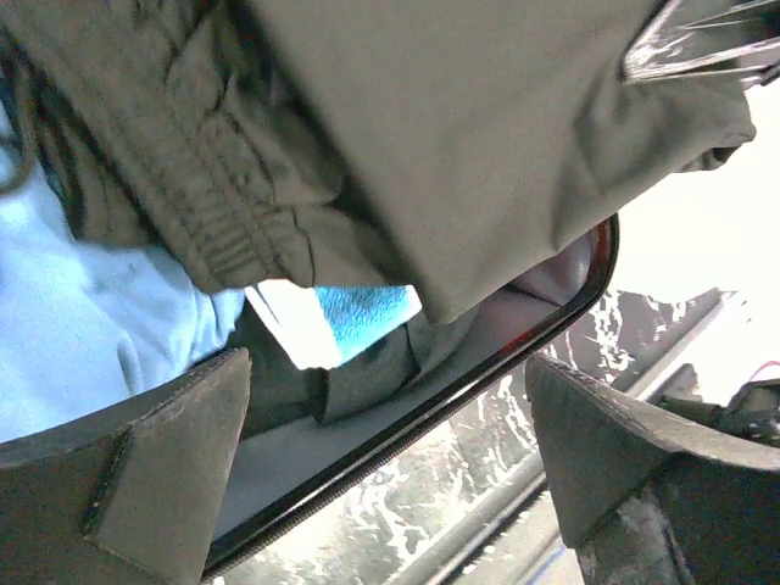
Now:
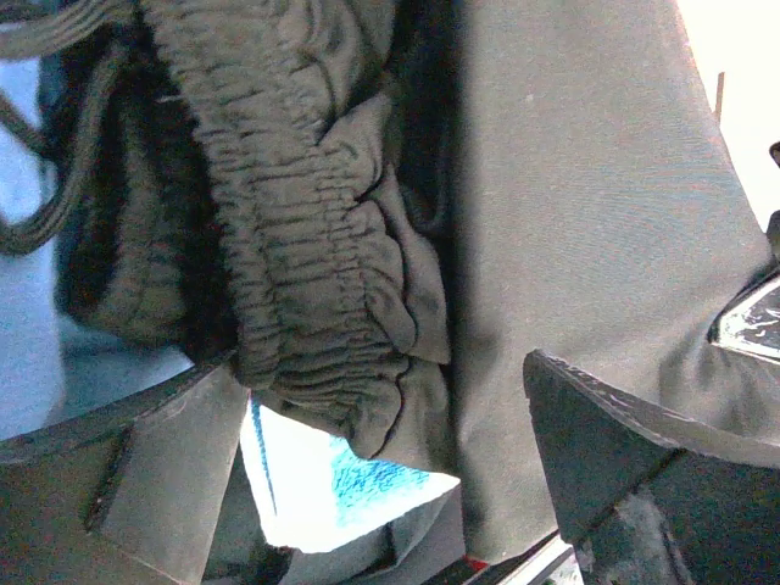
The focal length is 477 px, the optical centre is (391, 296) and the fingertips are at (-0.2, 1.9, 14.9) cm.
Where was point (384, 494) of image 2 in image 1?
[370, 314]
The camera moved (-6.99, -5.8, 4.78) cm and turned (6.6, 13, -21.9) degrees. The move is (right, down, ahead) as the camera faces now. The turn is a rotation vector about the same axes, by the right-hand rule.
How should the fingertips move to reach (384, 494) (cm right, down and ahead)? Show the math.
Match in image 1: (370, 314)
Lens distortion: small
With the camera's turn undone = (370, 314) rotated by (-6.6, -13, 21.9) degrees = (244, 339)
Disparity in y = 339 − 494 = -155 px
Pixels from centre = 339 − 296 = 43 px
Depth = (focal length × move down − pixels from centre × move ahead) / disparity = (477 × (-5.8) − 43 × 4.78) / (-155) = (-2766.6 − 205.54) / (-155) = -2972.14 / (-155) = 19.2 cm
Right of the camera = (x − centre x) × depth / focal length = (384 − 391) × 19.2 / 477 = -0.3 cm
Down from the camera = (y − centre y) × depth / focal length = (494 − 296) × 19.2 / 477 = 8.0 cm
From the fingertips = (right, down, depth) − fingertips = (-0.3, 8.0, 19.2) − (-0.2, 1.9, 14.9) = (-0.1, 6.1, 4.3) cm
Between the fingers? no
